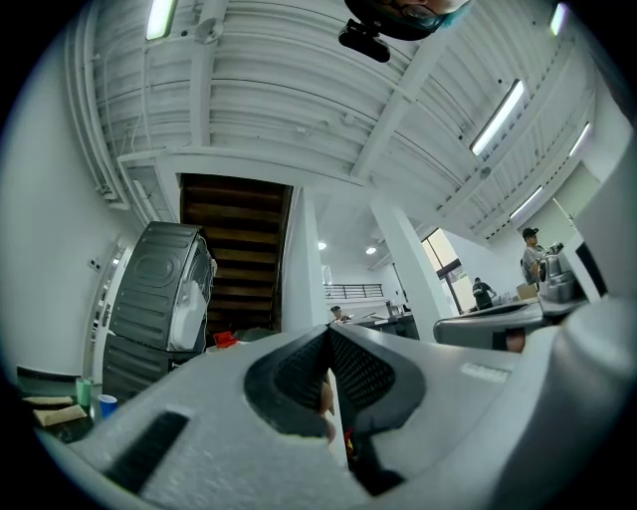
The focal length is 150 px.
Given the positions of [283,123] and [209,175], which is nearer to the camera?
[283,123]

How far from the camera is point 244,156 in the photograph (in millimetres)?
1134

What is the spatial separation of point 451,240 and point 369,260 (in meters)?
4.280

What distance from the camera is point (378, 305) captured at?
284.37 inches

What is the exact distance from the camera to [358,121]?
1.164m

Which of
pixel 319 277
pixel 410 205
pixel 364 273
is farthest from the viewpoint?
pixel 364 273

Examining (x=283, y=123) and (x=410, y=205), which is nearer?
(x=283, y=123)

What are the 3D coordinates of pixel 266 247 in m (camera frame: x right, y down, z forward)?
(-0.741, -0.067, 1.923)

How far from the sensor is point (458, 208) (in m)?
2.111

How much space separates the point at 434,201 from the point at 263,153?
2.626 meters

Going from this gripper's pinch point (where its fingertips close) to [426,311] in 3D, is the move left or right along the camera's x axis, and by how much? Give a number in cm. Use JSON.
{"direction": "right", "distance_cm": 80.0}

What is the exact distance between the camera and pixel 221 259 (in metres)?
1.704

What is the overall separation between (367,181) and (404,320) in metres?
1.639

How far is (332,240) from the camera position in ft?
22.528

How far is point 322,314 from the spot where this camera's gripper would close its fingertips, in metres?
0.810

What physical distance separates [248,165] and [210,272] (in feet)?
3.408

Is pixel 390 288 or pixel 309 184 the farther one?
pixel 390 288

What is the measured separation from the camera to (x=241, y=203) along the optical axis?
5.211ft

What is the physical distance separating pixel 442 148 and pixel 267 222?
95.42 inches

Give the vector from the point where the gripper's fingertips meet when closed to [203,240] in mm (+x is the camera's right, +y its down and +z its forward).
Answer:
(-909, -145, 853)

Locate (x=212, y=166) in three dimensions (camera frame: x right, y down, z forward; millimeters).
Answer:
(-1048, -824, 1127)

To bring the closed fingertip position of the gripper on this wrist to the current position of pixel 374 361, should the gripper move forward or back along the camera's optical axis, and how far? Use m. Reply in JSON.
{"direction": "back", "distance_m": 0.046}

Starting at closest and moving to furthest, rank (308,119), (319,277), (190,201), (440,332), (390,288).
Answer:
1. (440,332)
2. (319,277)
3. (308,119)
4. (190,201)
5. (390,288)

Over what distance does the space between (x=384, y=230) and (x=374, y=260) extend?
7.009m

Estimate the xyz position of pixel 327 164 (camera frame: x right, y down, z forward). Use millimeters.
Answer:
(71, -1005, 1562)

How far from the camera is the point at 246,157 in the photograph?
1.145 metres

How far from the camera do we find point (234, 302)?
2.058 m
